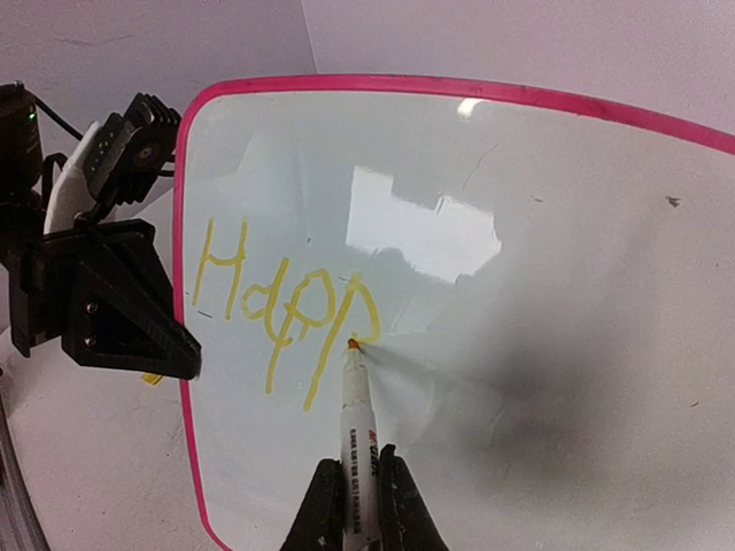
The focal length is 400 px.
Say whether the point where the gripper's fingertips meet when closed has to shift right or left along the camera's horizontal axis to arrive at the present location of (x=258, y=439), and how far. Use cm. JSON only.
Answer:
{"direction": "left", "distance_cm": 5.0}

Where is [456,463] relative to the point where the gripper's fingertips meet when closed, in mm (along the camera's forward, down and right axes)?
(41, 19, 34)

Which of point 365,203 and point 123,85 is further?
point 123,85

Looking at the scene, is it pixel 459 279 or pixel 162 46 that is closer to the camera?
pixel 459 279

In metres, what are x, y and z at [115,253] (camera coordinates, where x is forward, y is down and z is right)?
(0.185, -0.012, -0.130)

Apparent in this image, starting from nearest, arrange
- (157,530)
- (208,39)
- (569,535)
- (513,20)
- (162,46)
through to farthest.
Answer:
(569,535), (157,530), (513,20), (162,46), (208,39)

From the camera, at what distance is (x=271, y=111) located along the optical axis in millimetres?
134

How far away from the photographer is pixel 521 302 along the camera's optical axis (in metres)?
0.115

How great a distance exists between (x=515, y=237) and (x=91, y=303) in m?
0.191

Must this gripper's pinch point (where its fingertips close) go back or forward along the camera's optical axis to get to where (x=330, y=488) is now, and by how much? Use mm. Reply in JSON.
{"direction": "back", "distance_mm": 17}

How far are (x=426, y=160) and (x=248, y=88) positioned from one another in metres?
0.074

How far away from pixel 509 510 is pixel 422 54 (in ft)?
1.931

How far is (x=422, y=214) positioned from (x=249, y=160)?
6.9 cm

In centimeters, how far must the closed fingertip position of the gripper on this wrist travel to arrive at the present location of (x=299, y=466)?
8.6

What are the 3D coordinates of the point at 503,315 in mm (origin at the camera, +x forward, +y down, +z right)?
(119, 12, 45)

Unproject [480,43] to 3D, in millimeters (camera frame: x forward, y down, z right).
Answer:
(453, -314, 164)

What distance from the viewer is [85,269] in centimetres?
16.2

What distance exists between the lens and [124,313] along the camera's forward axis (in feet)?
0.551

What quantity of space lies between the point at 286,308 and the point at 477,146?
0.296 feet

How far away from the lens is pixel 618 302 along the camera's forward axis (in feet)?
0.338

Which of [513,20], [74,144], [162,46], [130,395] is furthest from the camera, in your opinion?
[162,46]

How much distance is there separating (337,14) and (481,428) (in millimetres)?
679

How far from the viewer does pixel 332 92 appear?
0.124m

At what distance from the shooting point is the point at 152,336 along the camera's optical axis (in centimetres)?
17.2

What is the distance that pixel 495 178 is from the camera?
111 millimetres

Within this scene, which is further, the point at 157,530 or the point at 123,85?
the point at 123,85

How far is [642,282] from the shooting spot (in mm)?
99
